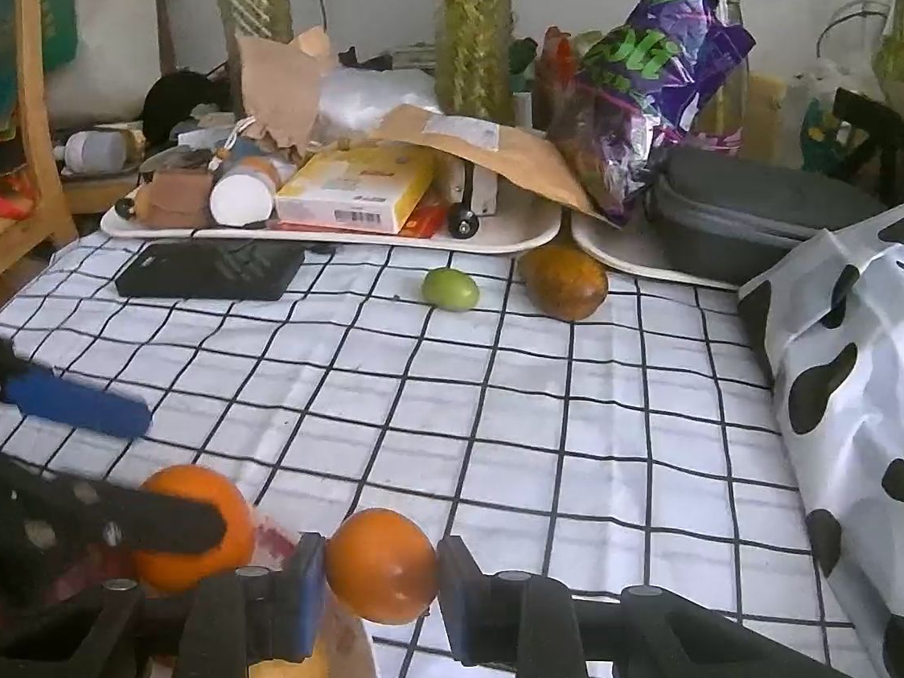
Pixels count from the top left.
How wide is the small orange located at <382, 568>, for grasping purposes, in cm?
2.7 cm
Please tell me whether the small orange located at <382, 568> or the cow-print bag located at <892, 328> is farther from the camera.
The cow-print bag
